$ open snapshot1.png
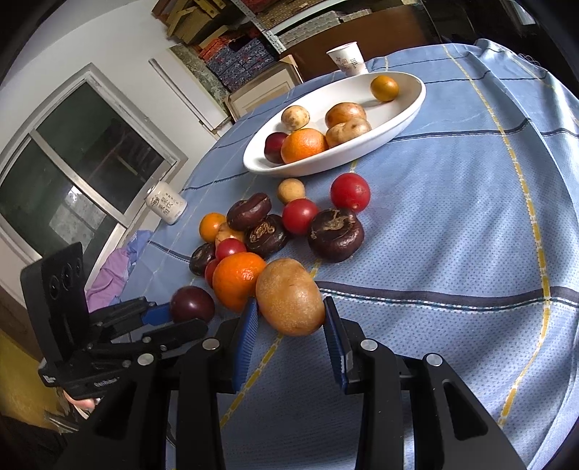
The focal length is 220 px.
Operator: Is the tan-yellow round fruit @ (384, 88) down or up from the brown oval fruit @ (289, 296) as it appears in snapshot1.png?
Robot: up
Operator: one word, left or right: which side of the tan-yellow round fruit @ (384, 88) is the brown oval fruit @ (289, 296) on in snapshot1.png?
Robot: left
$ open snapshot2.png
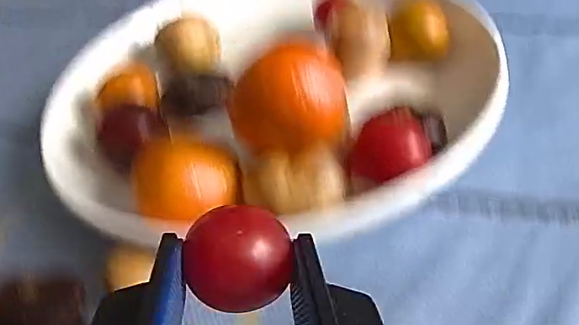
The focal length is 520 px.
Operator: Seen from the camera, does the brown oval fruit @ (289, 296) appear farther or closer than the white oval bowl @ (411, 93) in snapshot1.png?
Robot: closer
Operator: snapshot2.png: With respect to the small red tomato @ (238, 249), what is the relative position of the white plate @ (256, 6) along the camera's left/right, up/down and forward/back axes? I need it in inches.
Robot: right by 0.5 inches, up by 4.4 inches and forward by 10.4 inches
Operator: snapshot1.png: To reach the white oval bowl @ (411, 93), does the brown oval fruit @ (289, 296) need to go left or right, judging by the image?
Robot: right
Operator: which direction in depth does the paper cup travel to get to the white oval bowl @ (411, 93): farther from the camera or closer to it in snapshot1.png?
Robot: closer
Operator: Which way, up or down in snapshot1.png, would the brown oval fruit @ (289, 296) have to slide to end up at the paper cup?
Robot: up
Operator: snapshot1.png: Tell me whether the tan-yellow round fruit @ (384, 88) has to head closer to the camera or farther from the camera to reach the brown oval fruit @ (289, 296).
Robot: closer
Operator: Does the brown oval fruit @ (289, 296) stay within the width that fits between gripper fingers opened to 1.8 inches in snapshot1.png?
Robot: yes
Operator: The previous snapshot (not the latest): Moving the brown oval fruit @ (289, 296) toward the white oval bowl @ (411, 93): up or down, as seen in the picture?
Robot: up
